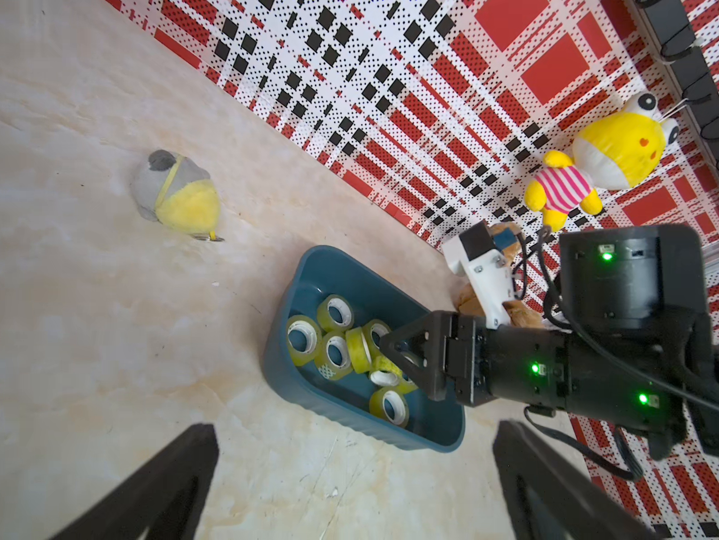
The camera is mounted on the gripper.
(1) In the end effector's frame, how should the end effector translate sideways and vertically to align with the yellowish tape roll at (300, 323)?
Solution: left: 59 millimetres / down: 117 millimetres
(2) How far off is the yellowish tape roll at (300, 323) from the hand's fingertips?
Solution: 249 millimetres
